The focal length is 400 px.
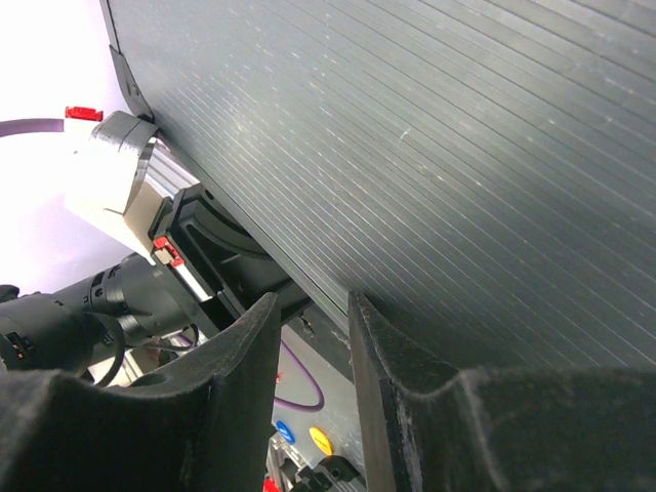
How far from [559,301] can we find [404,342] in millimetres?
34

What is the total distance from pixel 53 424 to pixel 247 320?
7.8 centimetres

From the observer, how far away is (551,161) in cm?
6.9

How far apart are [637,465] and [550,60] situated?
58 mm

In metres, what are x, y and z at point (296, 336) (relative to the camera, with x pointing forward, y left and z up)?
(0.471, 0.040, -0.103)

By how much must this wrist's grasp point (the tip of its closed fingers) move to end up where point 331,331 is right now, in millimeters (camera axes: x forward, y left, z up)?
(244, -6, -61)

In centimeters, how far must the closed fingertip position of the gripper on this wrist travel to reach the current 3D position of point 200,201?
13.0

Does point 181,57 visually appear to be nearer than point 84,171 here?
Yes

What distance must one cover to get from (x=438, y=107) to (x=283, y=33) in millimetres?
51

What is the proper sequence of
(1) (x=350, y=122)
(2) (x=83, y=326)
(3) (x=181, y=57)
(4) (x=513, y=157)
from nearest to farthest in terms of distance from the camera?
1. (4) (x=513, y=157)
2. (1) (x=350, y=122)
3. (3) (x=181, y=57)
4. (2) (x=83, y=326)

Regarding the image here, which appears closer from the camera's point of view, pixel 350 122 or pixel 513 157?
pixel 513 157

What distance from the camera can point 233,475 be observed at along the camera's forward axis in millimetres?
79

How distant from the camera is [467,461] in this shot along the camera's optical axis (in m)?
0.034

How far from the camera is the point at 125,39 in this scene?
0.590 feet

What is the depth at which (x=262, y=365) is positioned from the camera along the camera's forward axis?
0.360ft

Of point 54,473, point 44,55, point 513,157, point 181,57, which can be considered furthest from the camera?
point 44,55

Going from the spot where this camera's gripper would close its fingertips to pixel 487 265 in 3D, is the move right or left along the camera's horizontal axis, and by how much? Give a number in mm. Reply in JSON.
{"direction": "right", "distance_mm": 41}

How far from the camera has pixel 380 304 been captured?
0.128 m

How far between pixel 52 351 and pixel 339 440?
1.392 ft

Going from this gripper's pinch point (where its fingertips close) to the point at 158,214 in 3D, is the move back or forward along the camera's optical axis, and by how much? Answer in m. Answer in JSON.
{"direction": "forward", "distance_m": 0.082}

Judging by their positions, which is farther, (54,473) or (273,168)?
(273,168)

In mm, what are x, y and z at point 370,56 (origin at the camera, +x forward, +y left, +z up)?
(88, -9, 42)

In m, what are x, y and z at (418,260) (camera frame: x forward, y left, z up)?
(0.105, -0.023, -0.003)

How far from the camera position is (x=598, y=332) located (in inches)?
3.02

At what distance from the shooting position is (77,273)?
2.114 feet

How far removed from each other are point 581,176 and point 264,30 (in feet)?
0.293

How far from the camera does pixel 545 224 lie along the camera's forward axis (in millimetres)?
75
